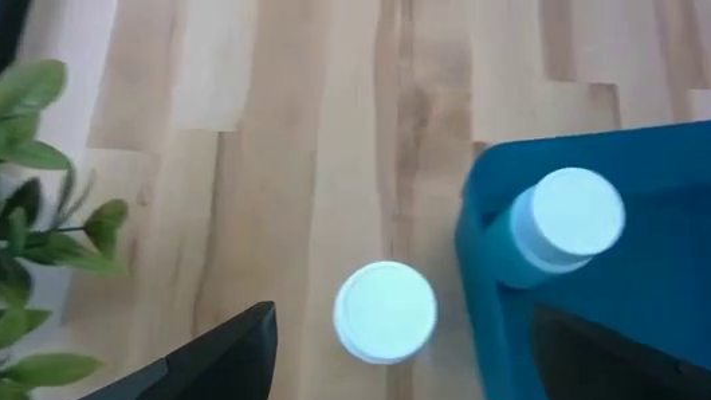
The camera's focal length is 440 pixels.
Which way must the bottle at (560, 226) move to reach the smooth teal basket at (688, 286), left or right? Answer in JSON. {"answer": "right"}
From the viewpoint of the camera, is the cap at (384, 317) to the right or left of the smooth teal basket at (688, 286)? Answer in JSON. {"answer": "left"}
which direction in depth does the smooth teal basket at (688, 286) travel to get to the cap at (384, 317): farther from the camera or closer to it? Answer in JSON. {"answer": "closer"}
On the screen, which way vertically is the cap at (384, 317) from the bottle at (560, 226)? Up or down? Answer in JSON. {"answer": "down"}
